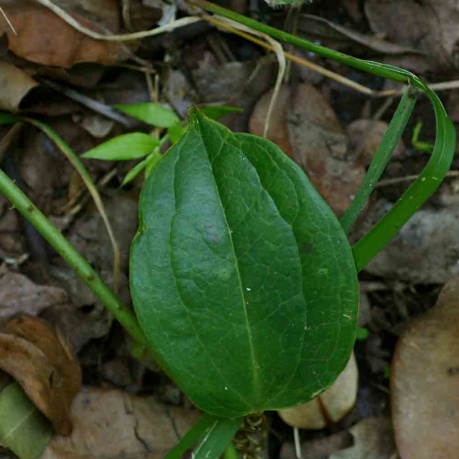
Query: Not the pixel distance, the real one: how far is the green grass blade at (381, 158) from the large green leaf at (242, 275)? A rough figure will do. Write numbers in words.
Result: five centimetres
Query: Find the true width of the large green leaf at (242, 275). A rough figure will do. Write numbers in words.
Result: six centimetres
